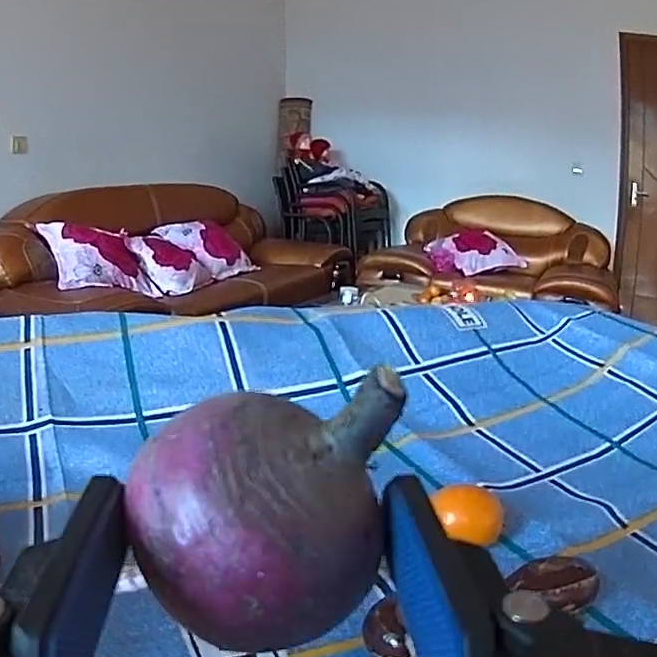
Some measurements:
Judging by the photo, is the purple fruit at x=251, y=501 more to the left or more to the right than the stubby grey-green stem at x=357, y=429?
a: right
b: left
b
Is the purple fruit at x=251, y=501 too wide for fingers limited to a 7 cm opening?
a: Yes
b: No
b
